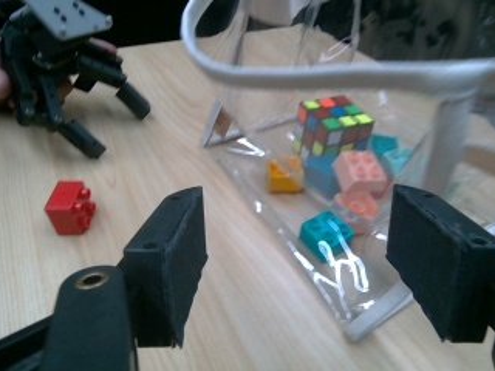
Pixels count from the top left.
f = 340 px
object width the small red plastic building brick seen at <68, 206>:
3.7 centimeters.
